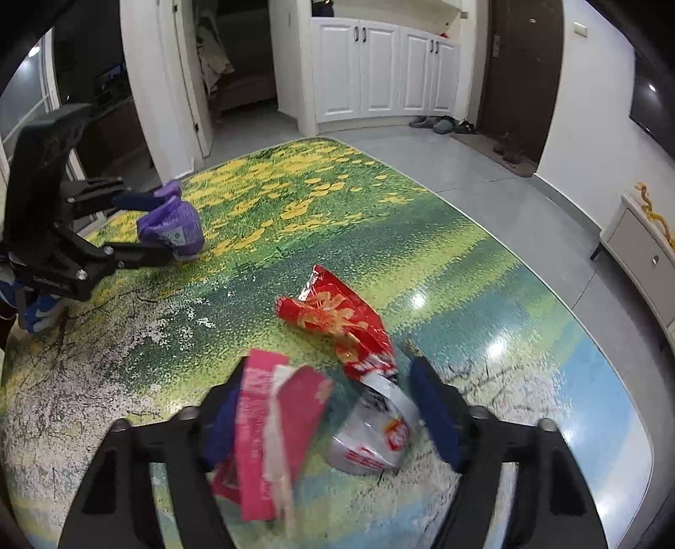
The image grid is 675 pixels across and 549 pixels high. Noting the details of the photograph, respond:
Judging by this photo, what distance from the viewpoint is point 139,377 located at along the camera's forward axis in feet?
0.37

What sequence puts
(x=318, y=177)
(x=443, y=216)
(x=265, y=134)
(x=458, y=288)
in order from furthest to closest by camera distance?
1. (x=265, y=134)
2. (x=318, y=177)
3. (x=443, y=216)
4. (x=458, y=288)

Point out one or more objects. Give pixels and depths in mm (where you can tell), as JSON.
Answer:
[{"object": "dark door", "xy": [523, 68]}, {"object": "worktop", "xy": [485, 270], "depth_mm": 151}, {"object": "silver-white wrapper", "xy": [376, 435], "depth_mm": 88}, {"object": "pink packet", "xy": [270, 439], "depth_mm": 73}, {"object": "red snack wrapper", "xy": [338, 321], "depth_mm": 106}, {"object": "purple bag", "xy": [173, 224], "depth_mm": 143}]

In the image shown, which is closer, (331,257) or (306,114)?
(331,257)

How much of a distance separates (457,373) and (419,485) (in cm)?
5.6

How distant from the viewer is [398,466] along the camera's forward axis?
0.09 metres

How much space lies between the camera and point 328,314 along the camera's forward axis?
0.11 metres

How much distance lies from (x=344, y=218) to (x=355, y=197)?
1.26 inches

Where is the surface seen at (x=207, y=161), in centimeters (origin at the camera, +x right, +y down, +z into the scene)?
(-87.3, -92.6, 148.5)

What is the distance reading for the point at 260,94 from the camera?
2435mm

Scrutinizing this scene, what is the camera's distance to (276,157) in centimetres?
27.9

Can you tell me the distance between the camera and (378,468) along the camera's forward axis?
8.4 centimetres

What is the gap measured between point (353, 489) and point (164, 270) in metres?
0.19

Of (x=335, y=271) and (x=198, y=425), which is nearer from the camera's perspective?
(x=198, y=425)

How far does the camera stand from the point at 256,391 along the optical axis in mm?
85

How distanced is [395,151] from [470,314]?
158.7 centimetres

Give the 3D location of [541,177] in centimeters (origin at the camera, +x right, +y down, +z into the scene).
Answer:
(135.7, -76.0, 114.6)

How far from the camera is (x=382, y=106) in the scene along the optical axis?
5.310ft
